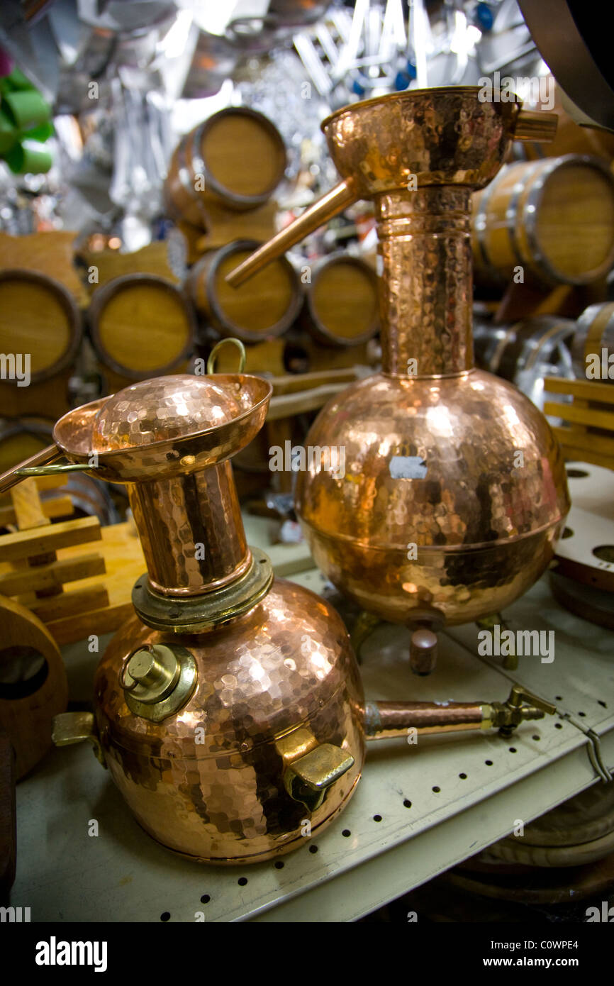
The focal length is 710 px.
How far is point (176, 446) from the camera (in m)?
0.399
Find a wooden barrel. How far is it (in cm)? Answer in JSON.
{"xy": [225, 164], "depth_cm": 99.3}
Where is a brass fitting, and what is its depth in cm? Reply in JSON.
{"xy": [515, 711], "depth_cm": 52.7}
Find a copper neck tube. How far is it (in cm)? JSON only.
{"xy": [425, 280], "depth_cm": 53.1}
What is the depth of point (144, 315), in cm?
94.6
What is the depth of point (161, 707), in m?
0.427
